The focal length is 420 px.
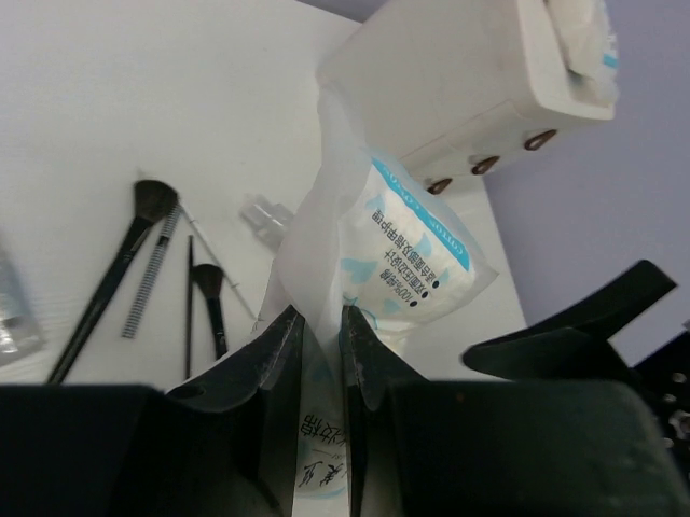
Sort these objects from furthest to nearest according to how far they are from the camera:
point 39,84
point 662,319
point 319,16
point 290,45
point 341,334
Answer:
point 662,319 → point 319,16 → point 290,45 → point 39,84 → point 341,334

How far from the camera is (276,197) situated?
473 millimetres

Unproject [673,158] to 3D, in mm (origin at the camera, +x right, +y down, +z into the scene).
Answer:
(507, -163, 636)

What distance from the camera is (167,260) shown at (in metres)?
0.378

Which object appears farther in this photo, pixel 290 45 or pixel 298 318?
pixel 290 45

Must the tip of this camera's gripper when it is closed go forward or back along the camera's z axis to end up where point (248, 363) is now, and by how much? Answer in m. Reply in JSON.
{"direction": "back", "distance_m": 0.059}

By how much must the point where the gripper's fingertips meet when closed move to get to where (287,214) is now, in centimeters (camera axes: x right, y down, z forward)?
(-5.0, -6.9, 28.7)

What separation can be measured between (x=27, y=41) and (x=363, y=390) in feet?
1.416

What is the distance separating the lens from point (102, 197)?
35.4cm

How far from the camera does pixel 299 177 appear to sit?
0.503 m

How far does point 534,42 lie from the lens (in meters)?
0.383

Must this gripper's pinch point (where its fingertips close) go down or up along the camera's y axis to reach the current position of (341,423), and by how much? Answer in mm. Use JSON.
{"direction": "down", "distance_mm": 31}

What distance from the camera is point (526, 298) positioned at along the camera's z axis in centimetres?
82.8

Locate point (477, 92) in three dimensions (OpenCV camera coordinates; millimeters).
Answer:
(132, -169, 408)

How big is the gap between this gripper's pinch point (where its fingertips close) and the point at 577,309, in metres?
0.173

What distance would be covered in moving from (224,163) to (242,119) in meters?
0.064

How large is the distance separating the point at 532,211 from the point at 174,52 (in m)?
0.661

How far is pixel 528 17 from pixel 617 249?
48.2 cm

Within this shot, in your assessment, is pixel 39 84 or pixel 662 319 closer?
pixel 39 84

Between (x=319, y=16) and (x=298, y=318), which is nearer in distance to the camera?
(x=298, y=318)

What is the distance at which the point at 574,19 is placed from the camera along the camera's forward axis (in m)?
0.468

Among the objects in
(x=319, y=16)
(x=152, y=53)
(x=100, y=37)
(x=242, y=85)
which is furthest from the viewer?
(x=319, y=16)

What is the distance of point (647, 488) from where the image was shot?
0.029m

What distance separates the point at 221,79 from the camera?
46.4 centimetres

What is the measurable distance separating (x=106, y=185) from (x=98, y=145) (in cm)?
3.7

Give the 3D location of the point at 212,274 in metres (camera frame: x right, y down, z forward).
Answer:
(-0.120, 0.008, 0.395)

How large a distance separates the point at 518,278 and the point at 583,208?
17.8cm
